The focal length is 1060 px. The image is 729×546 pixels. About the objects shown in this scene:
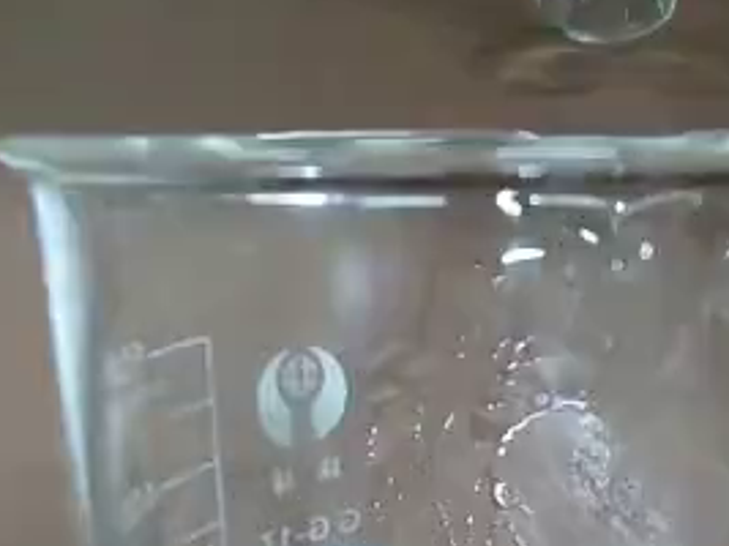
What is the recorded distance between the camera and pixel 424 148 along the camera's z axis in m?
0.191

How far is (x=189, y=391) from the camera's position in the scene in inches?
7.67

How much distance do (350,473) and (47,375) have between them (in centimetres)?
35.5

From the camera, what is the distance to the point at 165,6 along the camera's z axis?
2.607 ft

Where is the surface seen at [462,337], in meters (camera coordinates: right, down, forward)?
(0.019, 0.013, 0.205)

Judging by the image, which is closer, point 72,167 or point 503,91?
point 72,167

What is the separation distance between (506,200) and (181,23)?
0.619m

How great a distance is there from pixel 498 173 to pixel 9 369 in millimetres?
390

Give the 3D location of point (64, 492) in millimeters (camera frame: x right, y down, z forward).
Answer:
(-125, 93, 468)

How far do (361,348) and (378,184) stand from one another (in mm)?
31

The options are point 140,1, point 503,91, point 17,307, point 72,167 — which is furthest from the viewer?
point 140,1

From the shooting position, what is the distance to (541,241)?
20.2 centimetres

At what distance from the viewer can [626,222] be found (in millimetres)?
201

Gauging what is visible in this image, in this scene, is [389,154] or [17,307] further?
[17,307]

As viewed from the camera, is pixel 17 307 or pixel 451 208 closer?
pixel 451 208

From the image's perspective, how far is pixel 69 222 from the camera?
0.626 ft

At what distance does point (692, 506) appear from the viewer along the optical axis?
0.718 ft

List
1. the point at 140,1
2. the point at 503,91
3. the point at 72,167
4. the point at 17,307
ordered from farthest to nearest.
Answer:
the point at 140,1
the point at 503,91
the point at 17,307
the point at 72,167

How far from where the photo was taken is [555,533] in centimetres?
20.8

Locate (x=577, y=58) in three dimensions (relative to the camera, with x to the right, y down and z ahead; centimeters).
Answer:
(14.5, -14.6, 71.8)

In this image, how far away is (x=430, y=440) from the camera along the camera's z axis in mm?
204

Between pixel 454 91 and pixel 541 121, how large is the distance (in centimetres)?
6.5

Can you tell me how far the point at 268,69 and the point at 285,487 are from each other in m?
0.559
